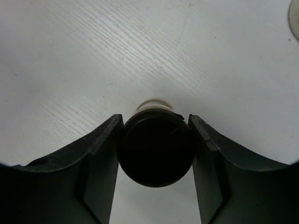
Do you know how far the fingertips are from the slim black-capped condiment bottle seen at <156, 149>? ~0.036 m
